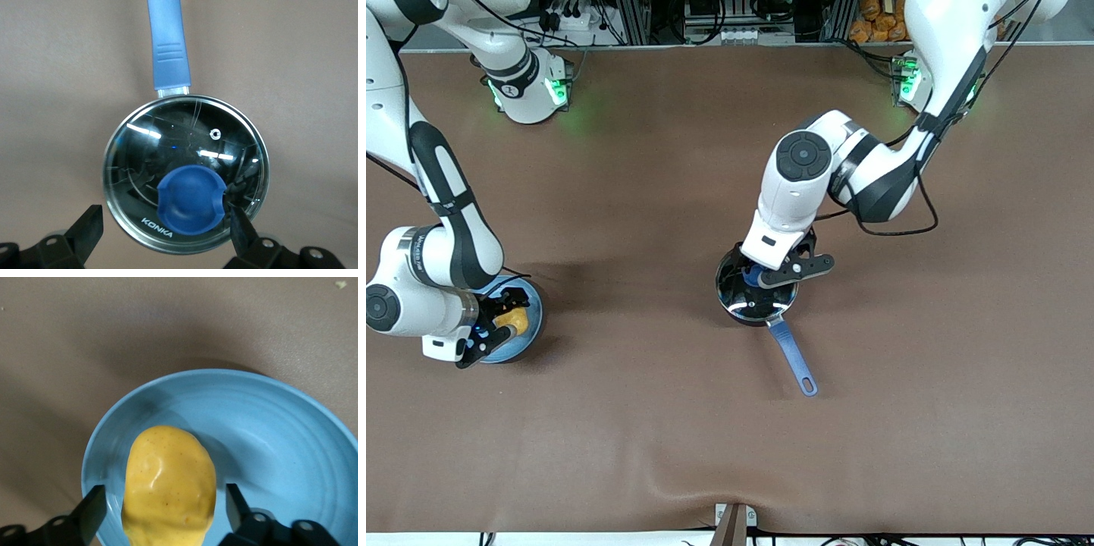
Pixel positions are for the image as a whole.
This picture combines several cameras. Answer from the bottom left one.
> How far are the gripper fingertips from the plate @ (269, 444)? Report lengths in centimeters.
around 8.2 centimeters
